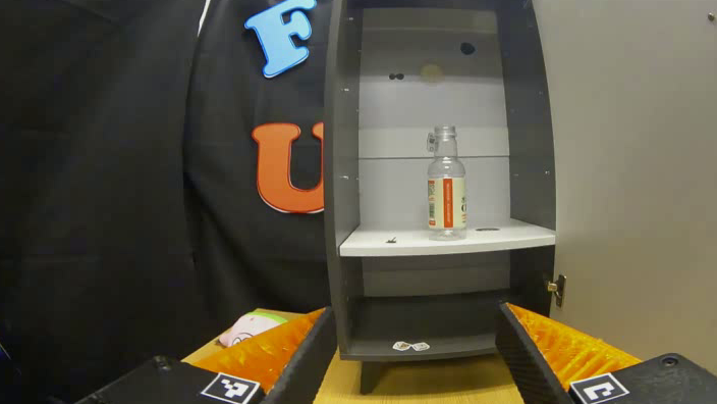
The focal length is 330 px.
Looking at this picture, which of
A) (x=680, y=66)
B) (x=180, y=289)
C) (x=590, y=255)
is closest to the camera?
(x=680, y=66)

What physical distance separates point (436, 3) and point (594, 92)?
539 millimetres

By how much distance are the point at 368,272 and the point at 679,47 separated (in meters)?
0.711

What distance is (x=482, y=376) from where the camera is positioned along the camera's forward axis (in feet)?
1.651

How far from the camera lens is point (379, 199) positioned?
0.747m

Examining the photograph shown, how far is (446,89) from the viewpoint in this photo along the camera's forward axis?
701 millimetres

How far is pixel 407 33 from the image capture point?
2.289ft

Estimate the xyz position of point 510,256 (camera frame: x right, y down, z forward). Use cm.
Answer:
(34.2, 15.1, 68.2)

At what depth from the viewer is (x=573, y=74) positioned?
34.5 centimetres

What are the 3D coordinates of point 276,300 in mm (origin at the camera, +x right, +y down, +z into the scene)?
(-273, 359, 990)

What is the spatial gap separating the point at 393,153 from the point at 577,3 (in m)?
0.520

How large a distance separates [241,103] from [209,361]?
3.326 ft

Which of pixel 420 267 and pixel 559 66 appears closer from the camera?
pixel 559 66

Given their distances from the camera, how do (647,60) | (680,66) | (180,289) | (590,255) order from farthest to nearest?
(180,289) → (590,255) → (647,60) → (680,66)

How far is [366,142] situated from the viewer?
73.2cm

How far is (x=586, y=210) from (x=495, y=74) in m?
0.495

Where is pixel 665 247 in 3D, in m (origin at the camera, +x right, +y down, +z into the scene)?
(0.280, 0.062, 0.202)

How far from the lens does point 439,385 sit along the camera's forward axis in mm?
507

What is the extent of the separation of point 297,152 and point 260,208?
22.2cm

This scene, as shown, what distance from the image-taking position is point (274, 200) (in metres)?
0.952

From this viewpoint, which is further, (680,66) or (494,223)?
(494,223)

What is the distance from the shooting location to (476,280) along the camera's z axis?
0.697 m
